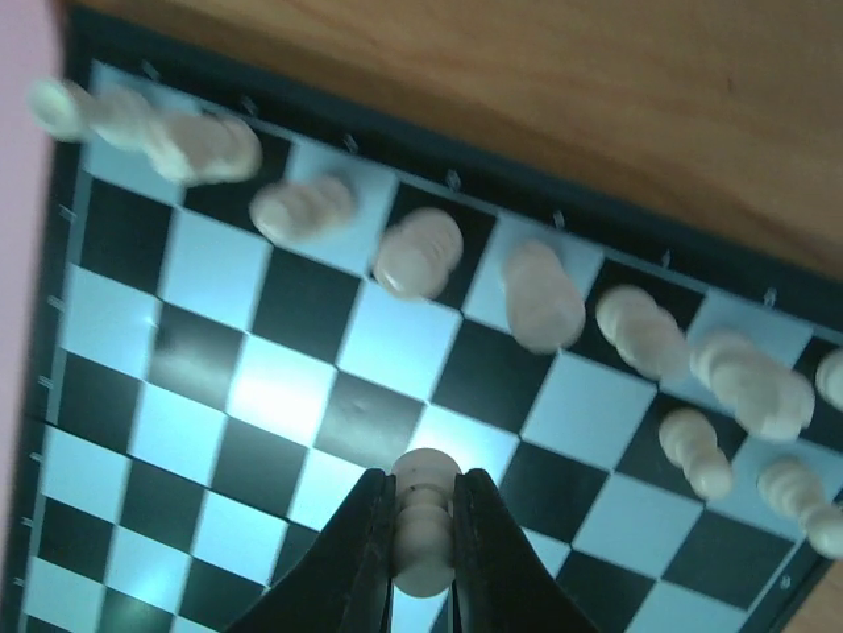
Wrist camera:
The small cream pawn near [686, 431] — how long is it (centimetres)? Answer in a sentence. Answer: The overall length of the small cream pawn near [686, 431] works out to 2.8cm.
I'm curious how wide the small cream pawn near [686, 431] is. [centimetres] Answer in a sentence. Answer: The true width of the small cream pawn near [686, 431] is 1.2cm.
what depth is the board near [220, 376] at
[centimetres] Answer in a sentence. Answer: Seen from the camera, the board near [220, 376] lies at a depth of 17.4cm.
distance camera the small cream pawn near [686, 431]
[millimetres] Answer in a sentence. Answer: In camera coordinates, the small cream pawn near [686, 431] has a depth of 150mm.
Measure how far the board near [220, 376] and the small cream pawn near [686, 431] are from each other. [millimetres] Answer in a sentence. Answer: The distance of the board near [220, 376] from the small cream pawn near [686, 431] is about 148mm.
